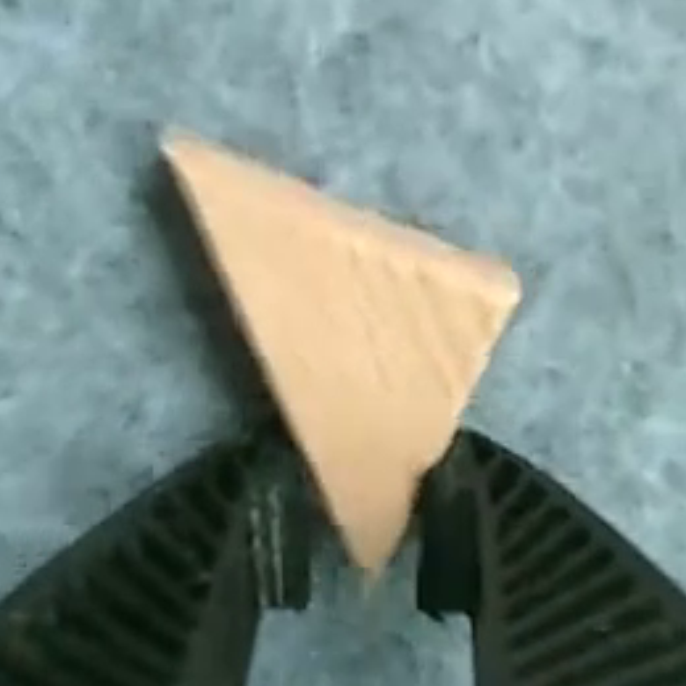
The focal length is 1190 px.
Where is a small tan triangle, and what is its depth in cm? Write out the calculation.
Location: (373, 323)
Opposite edges: (260, 359), (477, 256)
Span in pixels = √((477 - 260)² + (359 - 256)²) = 240 px
True span ≈ 2.2 cm
Depth = focal length · true span / span in pixels = 1190 · 2.2 / 240 = 10.9 cm
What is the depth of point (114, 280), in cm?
11.6
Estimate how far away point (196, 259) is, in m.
0.116
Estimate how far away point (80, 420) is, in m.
0.119
